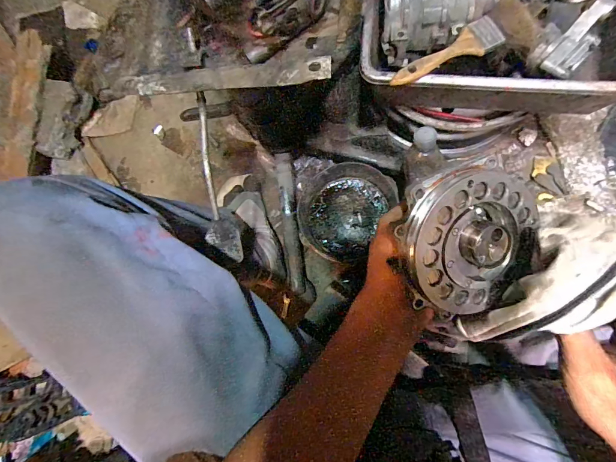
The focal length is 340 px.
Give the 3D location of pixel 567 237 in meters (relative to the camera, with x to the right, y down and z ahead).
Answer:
(0.172, 0.005, 0.222)

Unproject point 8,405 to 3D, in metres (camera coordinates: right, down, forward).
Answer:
(-0.578, 0.336, 0.646)

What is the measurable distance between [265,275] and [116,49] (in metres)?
0.73

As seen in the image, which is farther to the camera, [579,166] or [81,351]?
[579,166]

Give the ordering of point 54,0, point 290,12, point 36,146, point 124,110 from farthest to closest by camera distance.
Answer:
point 54,0 → point 124,110 → point 36,146 → point 290,12

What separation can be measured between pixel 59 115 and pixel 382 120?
73.9cm

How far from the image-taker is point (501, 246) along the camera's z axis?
0.26m

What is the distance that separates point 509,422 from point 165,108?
0.91 metres

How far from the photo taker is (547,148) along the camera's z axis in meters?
0.67

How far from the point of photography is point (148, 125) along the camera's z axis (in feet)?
2.79

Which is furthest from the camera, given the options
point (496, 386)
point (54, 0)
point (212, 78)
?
point (54, 0)

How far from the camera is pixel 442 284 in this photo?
0.26 metres

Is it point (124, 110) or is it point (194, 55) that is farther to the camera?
point (124, 110)

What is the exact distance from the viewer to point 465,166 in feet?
0.84

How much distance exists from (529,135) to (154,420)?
0.78 m

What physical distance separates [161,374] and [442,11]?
0.55m

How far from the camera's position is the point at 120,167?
82.6cm

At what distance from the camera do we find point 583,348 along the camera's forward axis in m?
0.21

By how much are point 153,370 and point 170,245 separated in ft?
0.36

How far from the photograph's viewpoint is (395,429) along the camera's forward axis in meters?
0.35

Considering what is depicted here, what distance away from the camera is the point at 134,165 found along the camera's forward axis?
2.729 feet

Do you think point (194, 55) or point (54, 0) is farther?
point (54, 0)

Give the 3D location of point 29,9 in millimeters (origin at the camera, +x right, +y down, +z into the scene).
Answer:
(-768, -609, 924)
